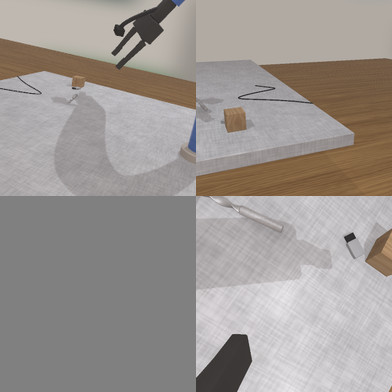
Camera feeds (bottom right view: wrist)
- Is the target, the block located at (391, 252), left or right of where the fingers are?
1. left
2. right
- 2.
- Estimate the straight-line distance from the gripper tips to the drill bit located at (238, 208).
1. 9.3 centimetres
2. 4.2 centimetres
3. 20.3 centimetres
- 3.
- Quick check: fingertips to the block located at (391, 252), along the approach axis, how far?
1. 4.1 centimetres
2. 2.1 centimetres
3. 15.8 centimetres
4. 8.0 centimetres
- 3.
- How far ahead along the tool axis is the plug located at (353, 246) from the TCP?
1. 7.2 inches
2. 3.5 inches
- 1.
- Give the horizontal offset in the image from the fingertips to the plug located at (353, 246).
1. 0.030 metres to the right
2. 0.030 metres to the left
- 1.
